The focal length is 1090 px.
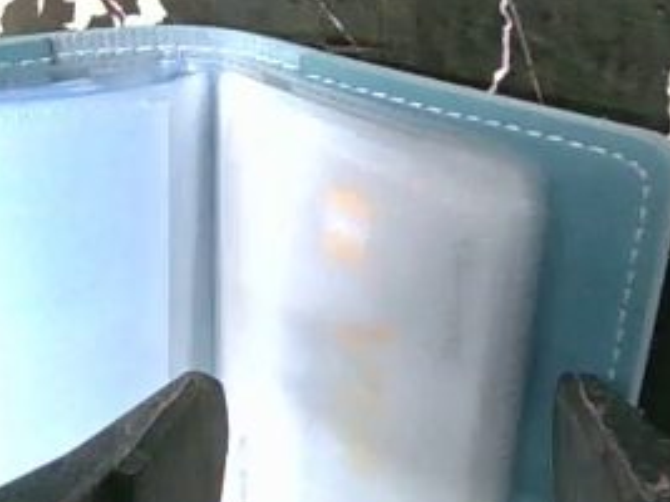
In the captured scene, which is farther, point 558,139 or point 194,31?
point 194,31

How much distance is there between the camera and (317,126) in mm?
156

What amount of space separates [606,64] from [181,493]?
0.079m

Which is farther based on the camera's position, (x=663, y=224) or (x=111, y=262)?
(x=111, y=262)

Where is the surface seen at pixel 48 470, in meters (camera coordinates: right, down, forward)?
(-0.027, 0.021, 0.108)

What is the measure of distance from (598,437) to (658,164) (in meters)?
0.046

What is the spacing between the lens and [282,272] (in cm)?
16.7

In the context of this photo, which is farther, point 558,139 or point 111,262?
point 111,262

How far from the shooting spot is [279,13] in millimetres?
166

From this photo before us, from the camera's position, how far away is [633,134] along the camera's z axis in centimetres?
14.4

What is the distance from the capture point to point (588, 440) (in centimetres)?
11.3

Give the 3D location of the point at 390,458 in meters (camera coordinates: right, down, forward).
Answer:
(0.009, 0.032, 0.166)

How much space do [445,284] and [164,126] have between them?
49 millimetres

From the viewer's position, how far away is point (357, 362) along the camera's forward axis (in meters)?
0.164

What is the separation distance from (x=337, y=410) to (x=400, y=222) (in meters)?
0.035

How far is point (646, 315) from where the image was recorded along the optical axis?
148 millimetres

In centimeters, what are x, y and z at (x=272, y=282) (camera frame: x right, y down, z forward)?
(-0.9, 0.5, 17.0)

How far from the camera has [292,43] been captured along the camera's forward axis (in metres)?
0.166

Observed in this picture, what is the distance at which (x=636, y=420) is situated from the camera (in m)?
0.118

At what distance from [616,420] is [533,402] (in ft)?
0.131
